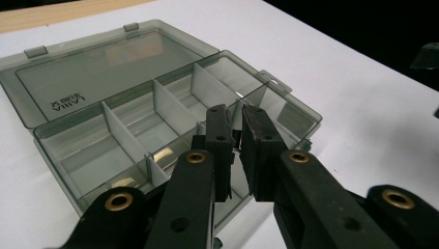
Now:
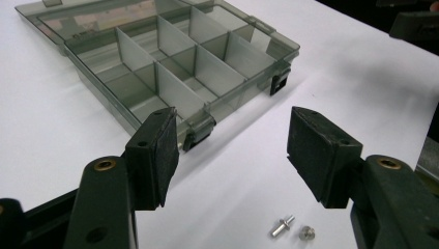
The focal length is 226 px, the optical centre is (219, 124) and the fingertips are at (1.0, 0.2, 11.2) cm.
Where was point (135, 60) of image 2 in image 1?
[125, 140]
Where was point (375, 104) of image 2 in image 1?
[407, 178]
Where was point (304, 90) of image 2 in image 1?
[325, 163]
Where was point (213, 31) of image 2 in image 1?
[219, 94]
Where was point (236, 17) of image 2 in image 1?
[245, 72]
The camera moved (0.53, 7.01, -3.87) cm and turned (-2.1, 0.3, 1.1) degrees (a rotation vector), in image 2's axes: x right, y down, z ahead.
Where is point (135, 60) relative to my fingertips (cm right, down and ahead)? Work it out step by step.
Match in image 1: (125, 140)
Lens distortion: small
Without the rotation = (125, 140) rotated by (2.1, -0.3, -1.1) degrees = (124, 134)
Disparity in y = 134 − 60 = 74 px
Pixels from centre = 134 − 124 = 10 px
Depth = (focal length × move down − pixels from centre × move ahead) ÷ disparity = (226 × 7.01 − 10 × (-3.87)) ÷ 74 = (1584.26 − (-38.7)) ÷ 74 = 1622.96 ÷ 74 = 21.9 cm
Right of the camera ≈ -8.3 cm
Down from the camera ≈ -6.2 cm
Offset = (right, down, depth) − fingertips = (-8.3, -6.2, 21.9) − (1.0, 0.2, 11.2) = (-9.3, -6.4, 10.7) cm
Would closing now pinch that exact spot? no
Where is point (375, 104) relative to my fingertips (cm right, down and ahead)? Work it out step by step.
Match in image 1: (407, 178)
Lens distortion: small
Without the rotation = (407, 178) rotated by (2.1, -0.3, -1.1) degrees = (404, 166)
Disparity in y = 166 − 104 = 62 px
Pixels from centre = 166 − 124 = 42 px
Depth = (focal length × move down − pixels from centre × move ahead) ÷ disparity = (226 × 7.01 − 42 × (-3.87)) ÷ 62 = (1584.26 − (-162.54)) ÷ 62 = 1746.8 ÷ 62 = 28.2 cm
Right of the camera ≈ 19.7 cm
Down from the camera ≈ -2.6 cm
Offset = (right, down, depth) − fingertips = (19.7, -2.6, 28.2) − (1.0, 0.2, 11.2) = (18.7, -2.8, 17.0) cm
Would closing now pinch that exact spot? no
